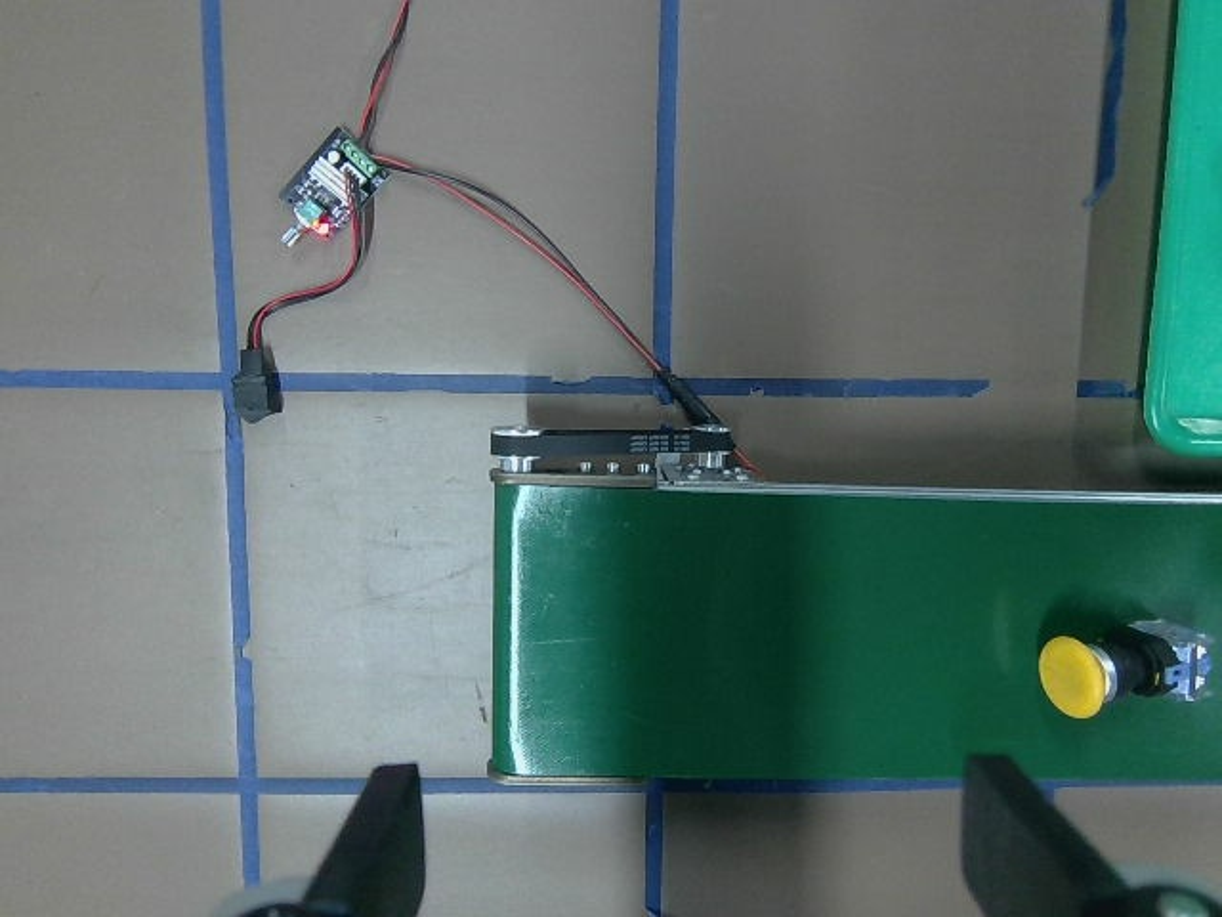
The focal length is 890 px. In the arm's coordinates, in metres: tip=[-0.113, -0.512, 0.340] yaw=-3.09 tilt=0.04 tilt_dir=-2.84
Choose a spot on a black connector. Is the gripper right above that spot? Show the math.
Black connector: at (256, 383)
Where the gripper would land: (622, 524)
Gap right in the picture ≈ -0.192 m
Gap up in the picture ≈ 0.072 m
Picture right, in the arm's axes = (cos(yaw), sin(yaw)) = (cos(-3.09), sin(-3.09)) = (-0.999, -0.052)
Picture up, in the arm's axes = (-sin(yaw), cos(yaw)) = (0.052, -0.999)
Move = gap right × picture right + gap up × picture up = -0.192 × (-0.999, -0.052) + 0.072 × (0.052, -0.999) = (0.196, -0.062) m
Goal = tip + move = (-0.113, -0.512) + (0.196, -0.062) = (0.083, -0.574) m
Distance to move = √(0.196² + (-0.062)²) = 0.206 m
Lined up (within 0.02 m)? 0.206 ≥ 0.02, so no
